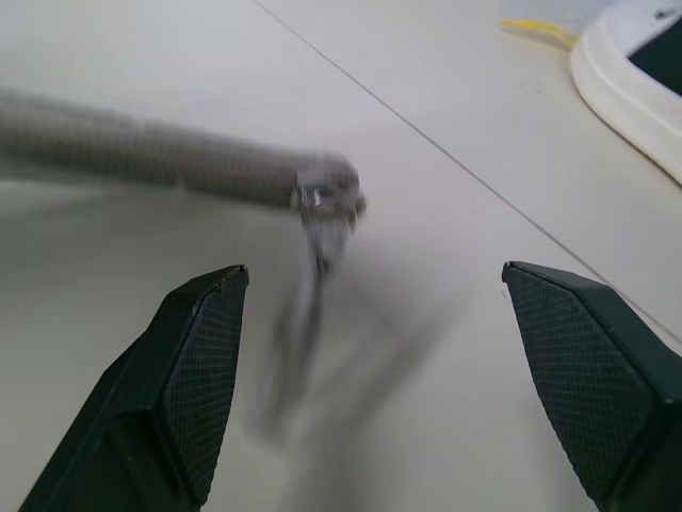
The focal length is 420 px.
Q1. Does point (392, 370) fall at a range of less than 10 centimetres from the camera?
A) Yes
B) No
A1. B

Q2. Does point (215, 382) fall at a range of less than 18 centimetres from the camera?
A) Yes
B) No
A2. A

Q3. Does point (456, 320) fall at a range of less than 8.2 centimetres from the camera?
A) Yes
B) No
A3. B

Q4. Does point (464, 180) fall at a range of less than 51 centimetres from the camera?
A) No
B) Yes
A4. B

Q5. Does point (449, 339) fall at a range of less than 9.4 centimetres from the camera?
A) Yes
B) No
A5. B

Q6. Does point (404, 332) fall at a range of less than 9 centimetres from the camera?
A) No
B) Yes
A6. A

